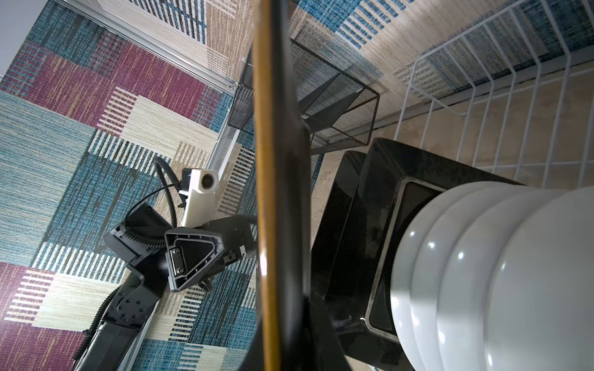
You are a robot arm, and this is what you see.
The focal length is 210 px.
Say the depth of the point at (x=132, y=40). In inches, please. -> About 25.5 in.
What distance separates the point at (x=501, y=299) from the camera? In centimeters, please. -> About 12.9 cm.
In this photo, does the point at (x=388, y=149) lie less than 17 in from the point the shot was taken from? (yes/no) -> Yes.
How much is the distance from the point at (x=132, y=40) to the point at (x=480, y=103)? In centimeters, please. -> About 92.0 cm.
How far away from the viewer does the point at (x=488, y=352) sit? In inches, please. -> About 5.0 in.
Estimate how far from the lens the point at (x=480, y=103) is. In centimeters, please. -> About 36.0 cm.
